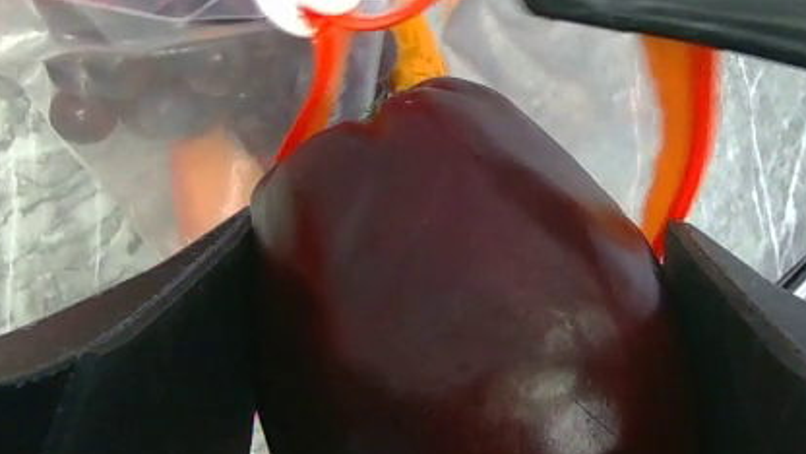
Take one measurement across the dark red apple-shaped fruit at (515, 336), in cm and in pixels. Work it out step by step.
True size ≈ 6.3 cm
Edges: (258, 405), (660, 298)
Apparent size = √((660 - 258)² + (405 - 298)²) = 416 px
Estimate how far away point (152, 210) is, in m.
0.306
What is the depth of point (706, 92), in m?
0.123
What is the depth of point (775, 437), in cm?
8.5
